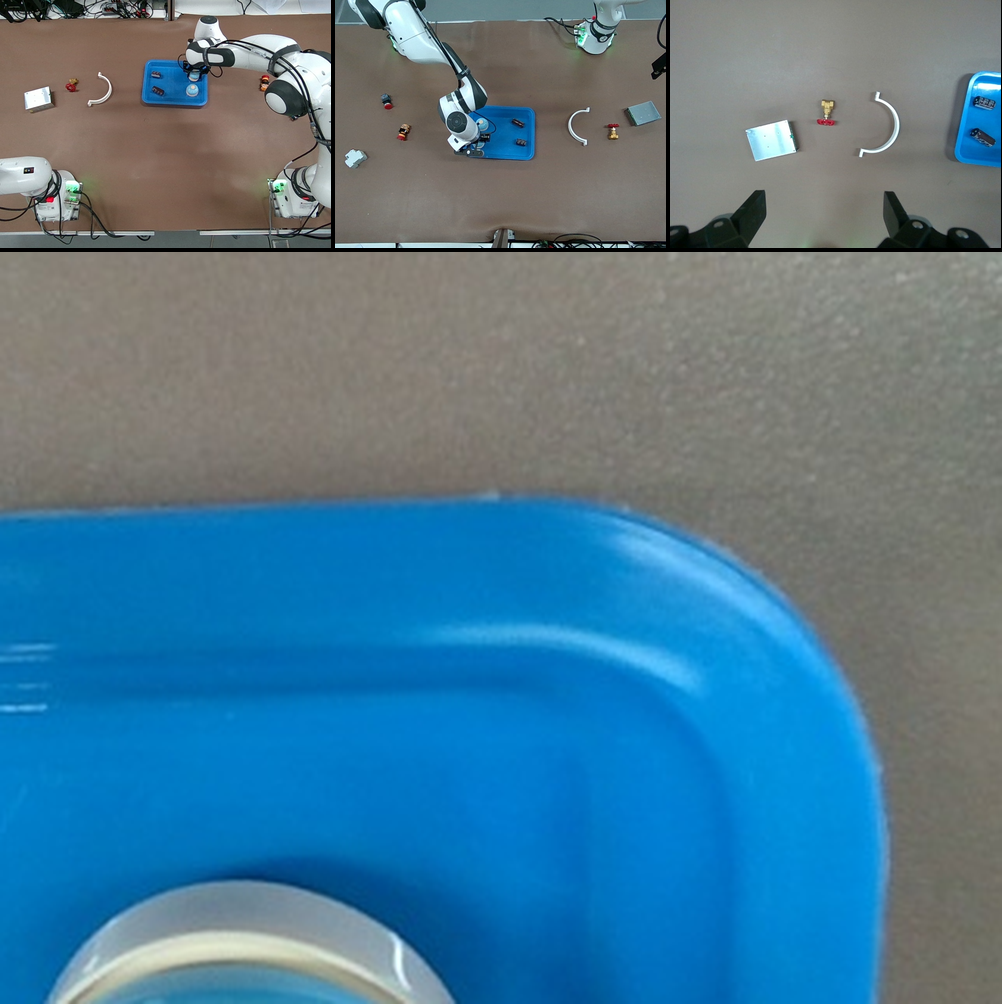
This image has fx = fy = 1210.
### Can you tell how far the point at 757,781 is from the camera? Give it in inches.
4.8

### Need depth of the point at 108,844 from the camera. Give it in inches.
5.8

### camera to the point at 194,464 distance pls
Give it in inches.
5.7

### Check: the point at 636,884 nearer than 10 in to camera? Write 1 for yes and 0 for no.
1

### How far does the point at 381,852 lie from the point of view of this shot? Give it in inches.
5.9

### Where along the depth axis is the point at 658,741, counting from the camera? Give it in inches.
5.4

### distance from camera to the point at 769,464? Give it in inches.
5.9

